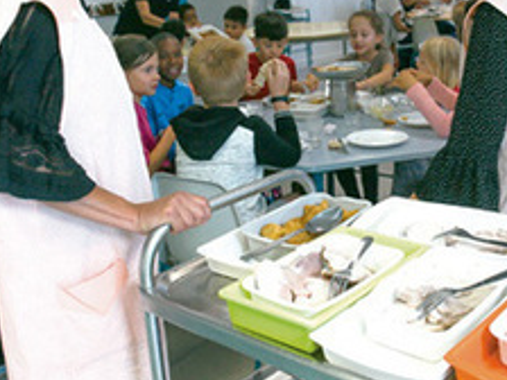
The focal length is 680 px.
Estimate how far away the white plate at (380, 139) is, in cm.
282.6
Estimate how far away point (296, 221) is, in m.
1.401
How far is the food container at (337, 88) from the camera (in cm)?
337.2
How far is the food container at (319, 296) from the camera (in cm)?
99.2
